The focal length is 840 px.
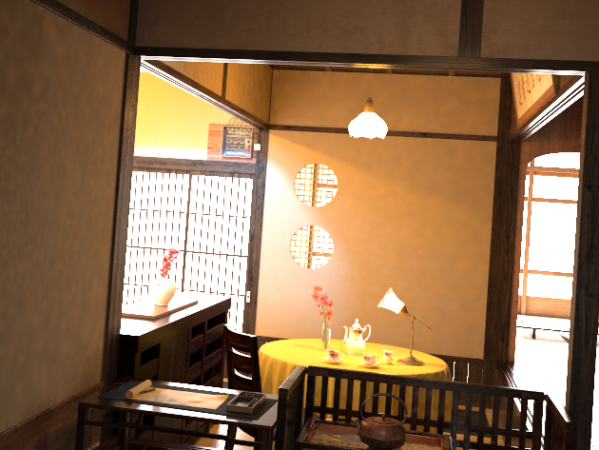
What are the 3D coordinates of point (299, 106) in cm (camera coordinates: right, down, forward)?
(0, -115, 814)

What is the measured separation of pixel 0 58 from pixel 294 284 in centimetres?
540

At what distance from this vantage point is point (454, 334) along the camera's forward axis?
26.1ft

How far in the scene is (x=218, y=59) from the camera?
4291 millimetres

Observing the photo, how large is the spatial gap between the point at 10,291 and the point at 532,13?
2.69m

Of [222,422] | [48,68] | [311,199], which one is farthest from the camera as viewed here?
[311,199]

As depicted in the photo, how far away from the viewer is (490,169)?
7885 mm

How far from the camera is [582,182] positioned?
13.2 feet

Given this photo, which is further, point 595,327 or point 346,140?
point 346,140

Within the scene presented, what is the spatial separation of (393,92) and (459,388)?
443cm

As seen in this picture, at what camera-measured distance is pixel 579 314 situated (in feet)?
13.2

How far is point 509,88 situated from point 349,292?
2402mm

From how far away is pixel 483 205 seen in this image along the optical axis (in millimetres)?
7896

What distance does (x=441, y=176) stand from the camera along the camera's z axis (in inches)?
313

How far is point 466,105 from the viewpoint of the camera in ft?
25.9

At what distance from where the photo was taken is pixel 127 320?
16.3ft

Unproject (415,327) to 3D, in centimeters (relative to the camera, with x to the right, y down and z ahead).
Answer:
(108, 95, 800)

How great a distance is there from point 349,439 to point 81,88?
1.99 metres

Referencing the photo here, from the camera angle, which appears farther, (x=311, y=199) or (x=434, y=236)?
(x=311, y=199)

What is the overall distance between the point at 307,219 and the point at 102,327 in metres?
4.09

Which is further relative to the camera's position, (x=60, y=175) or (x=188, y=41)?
(x=188, y=41)

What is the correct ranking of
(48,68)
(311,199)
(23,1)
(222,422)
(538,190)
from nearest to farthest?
(23,1) < (48,68) < (222,422) < (311,199) < (538,190)

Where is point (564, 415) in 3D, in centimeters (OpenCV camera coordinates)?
(108, 77, 357)
